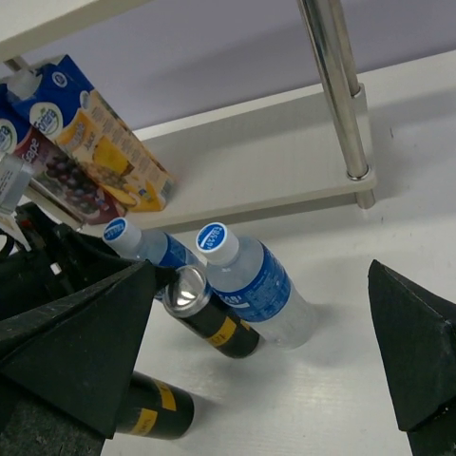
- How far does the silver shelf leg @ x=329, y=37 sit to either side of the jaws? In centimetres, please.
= 5.2 right
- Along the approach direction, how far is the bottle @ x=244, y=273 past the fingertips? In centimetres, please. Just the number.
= 9.4
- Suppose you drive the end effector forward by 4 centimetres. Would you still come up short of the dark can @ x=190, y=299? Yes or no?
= yes
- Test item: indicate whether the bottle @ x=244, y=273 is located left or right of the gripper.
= left
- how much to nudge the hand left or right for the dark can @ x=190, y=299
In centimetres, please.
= 7.3 left
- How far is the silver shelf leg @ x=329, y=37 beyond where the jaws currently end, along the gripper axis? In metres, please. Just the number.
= 0.252
